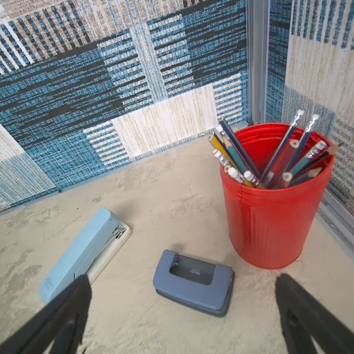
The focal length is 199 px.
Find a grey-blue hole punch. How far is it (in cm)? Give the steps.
Location: (194, 281)
Opposite edges: (154, 272), (231, 293)
Size in the image = sqrt((231 - 154)^2 + (293 - 272)^2) = 80 px
Actual size ≈ 10.9 cm
Depth = focal length * actual size / size in the image = 199 * 10.9 / 80 = 27.1 cm
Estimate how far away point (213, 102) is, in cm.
50.3
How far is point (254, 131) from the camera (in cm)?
24.3
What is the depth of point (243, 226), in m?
0.235
